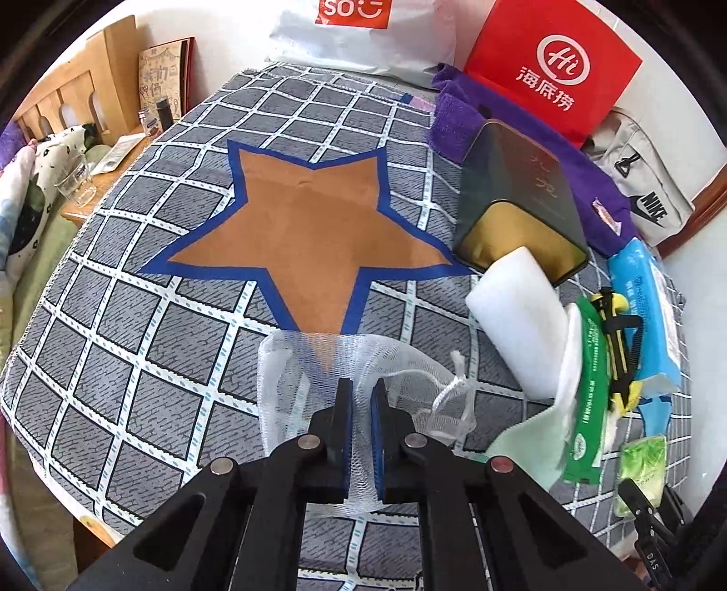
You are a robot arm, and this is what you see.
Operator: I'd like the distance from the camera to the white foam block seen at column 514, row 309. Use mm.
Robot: 125 mm
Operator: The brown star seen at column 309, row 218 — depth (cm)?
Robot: 16.0 cm
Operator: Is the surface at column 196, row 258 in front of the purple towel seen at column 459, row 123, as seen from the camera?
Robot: yes
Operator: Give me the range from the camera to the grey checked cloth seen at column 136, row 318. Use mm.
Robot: 115 mm
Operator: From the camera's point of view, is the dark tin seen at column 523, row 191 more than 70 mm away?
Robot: yes
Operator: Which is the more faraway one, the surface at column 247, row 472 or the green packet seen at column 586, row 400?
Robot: the green packet seen at column 586, row 400
